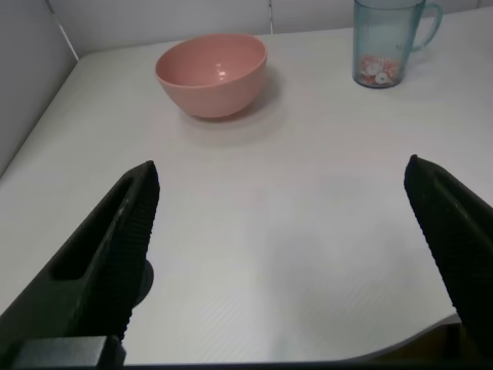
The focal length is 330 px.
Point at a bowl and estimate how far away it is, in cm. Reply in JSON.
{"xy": [213, 74], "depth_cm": 50.1}
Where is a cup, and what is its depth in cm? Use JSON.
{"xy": [385, 41], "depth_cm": 41.1}
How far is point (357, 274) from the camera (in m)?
0.278
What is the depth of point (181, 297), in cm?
28.3
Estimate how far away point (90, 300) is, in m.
0.072
